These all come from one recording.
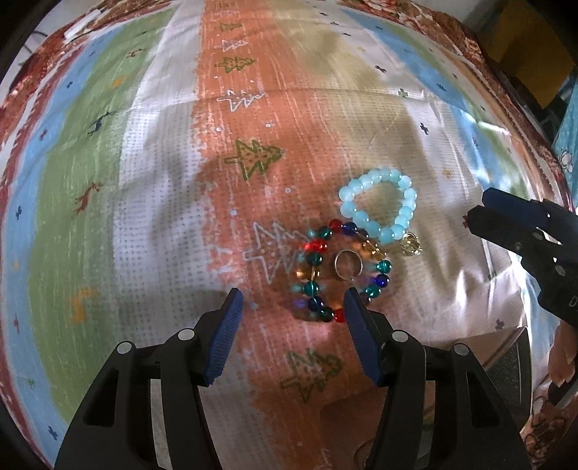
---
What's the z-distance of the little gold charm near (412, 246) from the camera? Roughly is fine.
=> about 0.15 metres
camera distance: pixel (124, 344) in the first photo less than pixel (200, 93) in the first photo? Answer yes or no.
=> yes
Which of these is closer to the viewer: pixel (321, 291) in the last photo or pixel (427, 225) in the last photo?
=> pixel (321, 291) in the last photo
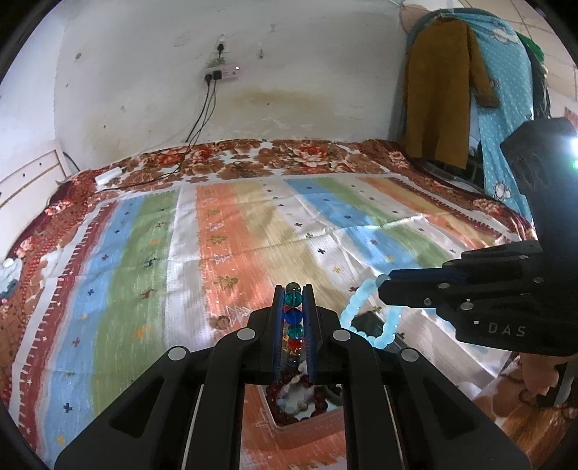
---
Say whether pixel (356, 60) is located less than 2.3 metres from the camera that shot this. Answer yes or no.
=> yes
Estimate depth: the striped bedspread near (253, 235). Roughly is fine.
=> about 0.48 metres
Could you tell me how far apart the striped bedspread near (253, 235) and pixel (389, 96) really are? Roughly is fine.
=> about 1.37 metres
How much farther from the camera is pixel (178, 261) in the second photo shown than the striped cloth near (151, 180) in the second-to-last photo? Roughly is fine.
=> 0.26 metres
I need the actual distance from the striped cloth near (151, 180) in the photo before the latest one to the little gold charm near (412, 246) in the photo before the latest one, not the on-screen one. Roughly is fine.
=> about 0.20 metres
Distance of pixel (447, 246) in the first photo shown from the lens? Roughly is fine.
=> about 0.16 metres
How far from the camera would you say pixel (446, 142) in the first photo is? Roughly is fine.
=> about 0.20 metres
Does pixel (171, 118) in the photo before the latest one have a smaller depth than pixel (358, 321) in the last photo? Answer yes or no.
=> yes
